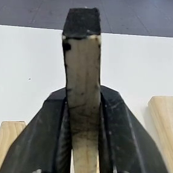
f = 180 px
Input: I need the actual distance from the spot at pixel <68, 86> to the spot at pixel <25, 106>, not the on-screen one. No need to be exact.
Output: 174 mm
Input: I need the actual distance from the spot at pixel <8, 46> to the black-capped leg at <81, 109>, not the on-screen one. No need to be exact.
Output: 295 mm
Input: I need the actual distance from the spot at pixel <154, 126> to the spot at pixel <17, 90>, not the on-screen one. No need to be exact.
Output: 179 mm
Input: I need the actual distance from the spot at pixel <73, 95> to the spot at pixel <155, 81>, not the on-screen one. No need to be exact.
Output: 246 mm
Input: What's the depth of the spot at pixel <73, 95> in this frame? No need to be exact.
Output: 67 mm
